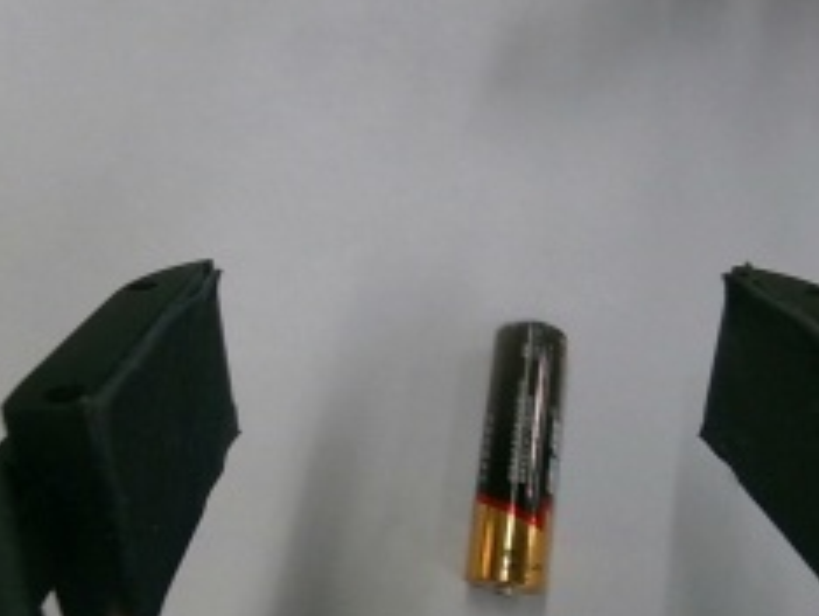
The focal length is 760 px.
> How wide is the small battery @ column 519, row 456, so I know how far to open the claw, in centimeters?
Around 1.3 centimeters.
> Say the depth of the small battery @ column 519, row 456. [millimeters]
Around 134 millimeters.
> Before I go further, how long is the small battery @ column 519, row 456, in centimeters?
Around 4.9 centimeters.
